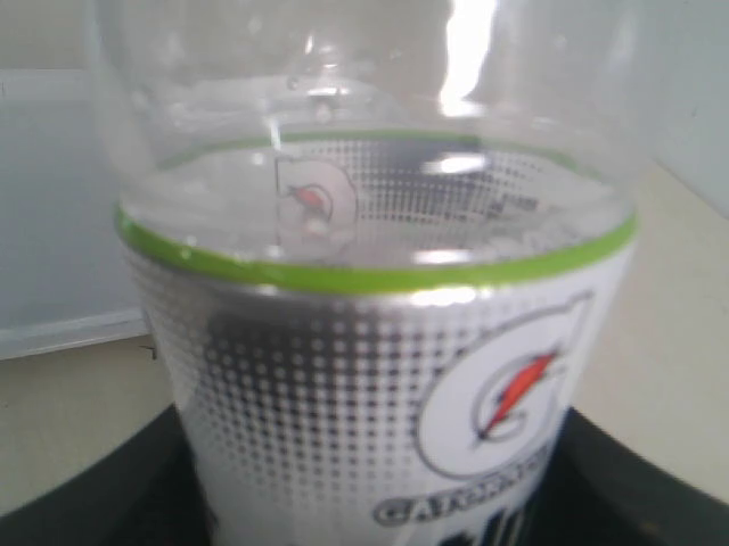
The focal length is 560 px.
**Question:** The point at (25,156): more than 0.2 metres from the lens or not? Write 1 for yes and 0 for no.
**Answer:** 1

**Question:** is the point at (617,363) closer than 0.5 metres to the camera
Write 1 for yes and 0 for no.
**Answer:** 1

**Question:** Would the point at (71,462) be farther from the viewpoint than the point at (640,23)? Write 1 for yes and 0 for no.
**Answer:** 0

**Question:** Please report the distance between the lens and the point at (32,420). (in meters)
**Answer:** 0.199 metres

